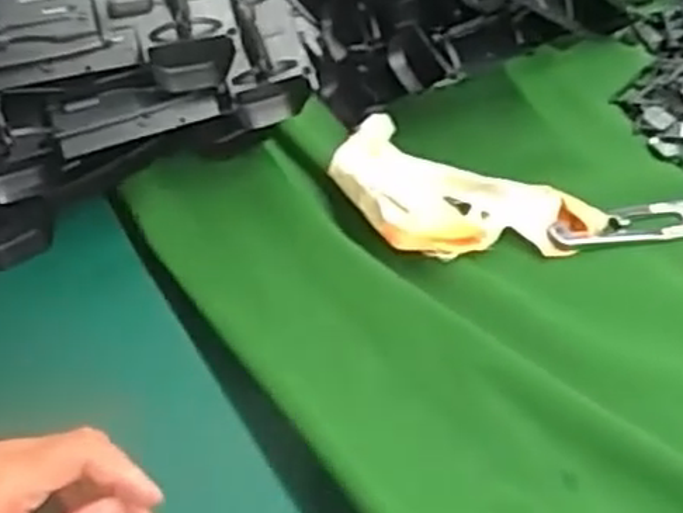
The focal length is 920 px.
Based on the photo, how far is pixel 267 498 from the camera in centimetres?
39.5

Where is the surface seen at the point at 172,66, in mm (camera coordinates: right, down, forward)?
(-81, -91, 436)

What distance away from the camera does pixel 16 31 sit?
0.419 m

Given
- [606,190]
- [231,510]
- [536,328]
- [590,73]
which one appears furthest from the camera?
[590,73]

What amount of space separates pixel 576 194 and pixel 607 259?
38 mm

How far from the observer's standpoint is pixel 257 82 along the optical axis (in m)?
0.455

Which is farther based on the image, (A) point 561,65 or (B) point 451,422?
(A) point 561,65

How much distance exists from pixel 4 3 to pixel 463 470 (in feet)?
0.976

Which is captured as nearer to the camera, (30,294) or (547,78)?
(30,294)

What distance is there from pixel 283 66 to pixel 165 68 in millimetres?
59

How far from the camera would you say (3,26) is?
1.376 feet

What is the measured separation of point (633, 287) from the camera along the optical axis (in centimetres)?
46.7

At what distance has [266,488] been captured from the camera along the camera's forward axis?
1.300 feet

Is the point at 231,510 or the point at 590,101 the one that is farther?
the point at 590,101

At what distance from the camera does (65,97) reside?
1.407ft

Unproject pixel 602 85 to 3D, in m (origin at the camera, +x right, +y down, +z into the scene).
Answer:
(0.153, -0.101, 0.539)

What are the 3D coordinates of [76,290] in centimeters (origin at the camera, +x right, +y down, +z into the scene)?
(-13.1, 1.7, 45.4)

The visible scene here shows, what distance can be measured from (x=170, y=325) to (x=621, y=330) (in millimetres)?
220

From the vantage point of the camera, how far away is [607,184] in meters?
0.495

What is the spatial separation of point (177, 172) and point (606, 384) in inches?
9.45

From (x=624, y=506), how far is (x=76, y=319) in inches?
10.50

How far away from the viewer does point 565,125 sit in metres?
0.518

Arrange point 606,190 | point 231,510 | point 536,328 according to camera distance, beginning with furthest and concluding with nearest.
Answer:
point 606,190, point 536,328, point 231,510
